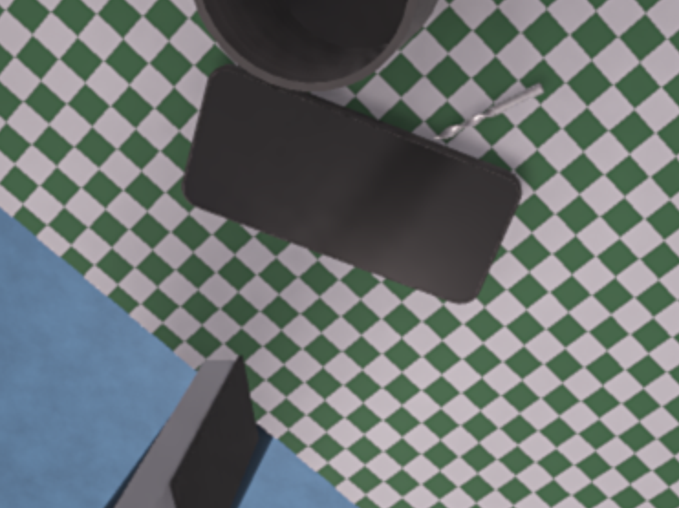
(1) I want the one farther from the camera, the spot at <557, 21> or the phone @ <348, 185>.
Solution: phone @ <348, 185>
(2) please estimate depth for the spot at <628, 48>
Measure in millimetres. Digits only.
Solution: 281
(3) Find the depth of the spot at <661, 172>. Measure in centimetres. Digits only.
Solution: 30.0
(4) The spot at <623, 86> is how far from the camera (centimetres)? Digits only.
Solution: 28.8
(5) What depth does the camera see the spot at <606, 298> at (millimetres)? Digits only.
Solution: 334
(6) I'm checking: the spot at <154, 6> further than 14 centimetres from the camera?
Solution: Yes
